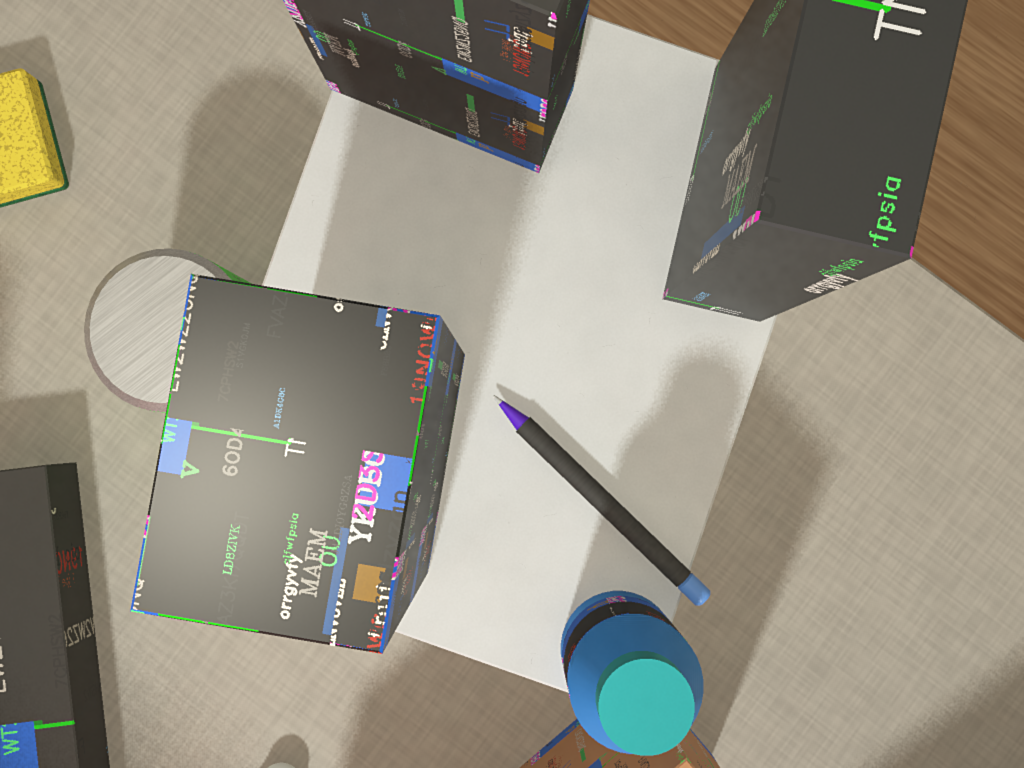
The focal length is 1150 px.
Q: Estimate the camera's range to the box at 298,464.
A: approximately 29.2 cm
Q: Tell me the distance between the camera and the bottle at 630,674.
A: approximately 35.8 cm
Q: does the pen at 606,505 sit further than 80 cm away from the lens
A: no
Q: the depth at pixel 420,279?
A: approximately 45.8 cm
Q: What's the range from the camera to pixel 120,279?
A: approximately 51.5 cm
